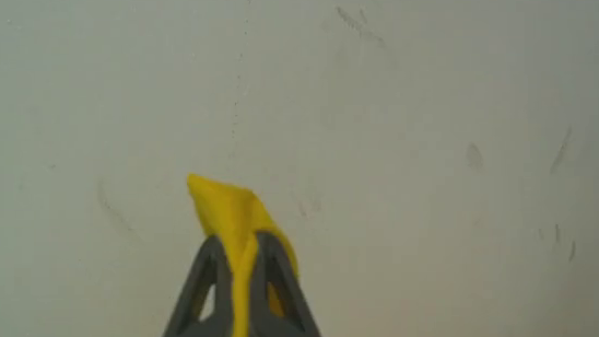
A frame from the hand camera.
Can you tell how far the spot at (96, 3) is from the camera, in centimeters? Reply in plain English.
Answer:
The spot at (96, 3) is at a depth of 23.1 centimeters.
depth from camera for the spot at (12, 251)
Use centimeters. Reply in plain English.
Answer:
In this image, the depth of the spot at (12, 251) is roughly 24.5 centimeters.
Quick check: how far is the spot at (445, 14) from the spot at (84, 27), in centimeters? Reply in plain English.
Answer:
Between the spot at (445, 14) and the spot at (84, 27), the distance is 18.4 centimeters.
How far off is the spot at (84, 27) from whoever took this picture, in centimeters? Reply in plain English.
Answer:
The distance between the lens and the spot at (84, 27) is 23.2 centimeters.
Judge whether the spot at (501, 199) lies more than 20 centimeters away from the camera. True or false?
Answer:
True.
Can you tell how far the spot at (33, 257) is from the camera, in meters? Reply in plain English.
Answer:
The estimated depth of the spot at (33, 257) from the camera is 0.250 meters.
